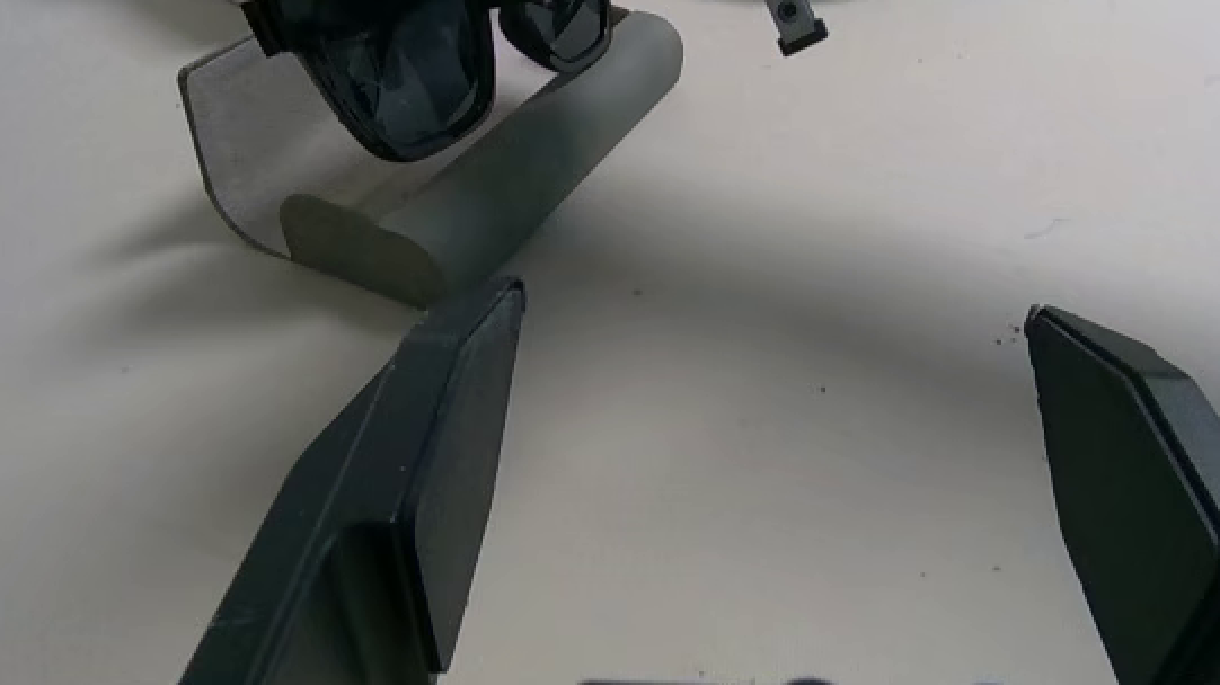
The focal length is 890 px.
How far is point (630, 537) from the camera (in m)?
0.209
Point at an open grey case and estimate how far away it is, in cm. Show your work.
Position in the image: (463, 174)
Opposite edges: (203, 184), (612, 150)
Size in pixels = √((612 − 203)² + (184 − 150)²) = 410 px
Physical size ≈ 13.3 cm
Distance = focal length × physical size ÷ size in pixels = 890 × 13.3 ÷ 410 = 28.9 cm
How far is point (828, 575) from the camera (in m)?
0.206
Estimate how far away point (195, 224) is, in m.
0.282
